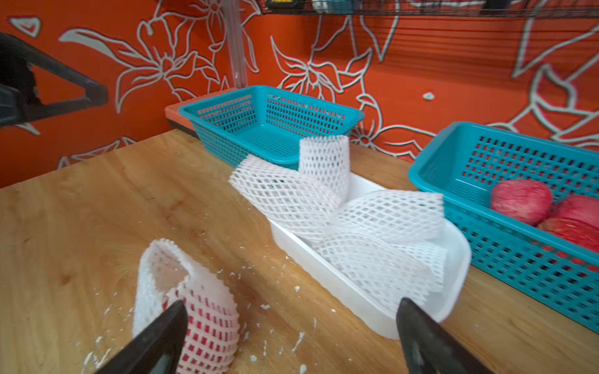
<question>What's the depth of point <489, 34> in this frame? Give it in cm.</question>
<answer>around 38.8 cm</answer>
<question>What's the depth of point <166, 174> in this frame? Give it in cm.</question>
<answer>around 48.5 cm</answer>
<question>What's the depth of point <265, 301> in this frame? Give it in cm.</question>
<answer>around 27.6 cm</answer>
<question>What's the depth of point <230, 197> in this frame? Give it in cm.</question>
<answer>around 42.9 cm</answer>
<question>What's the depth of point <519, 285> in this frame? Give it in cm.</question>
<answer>around 28.6 cm</answer>
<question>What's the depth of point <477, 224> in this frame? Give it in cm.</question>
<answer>around 27.2 cm</answer>
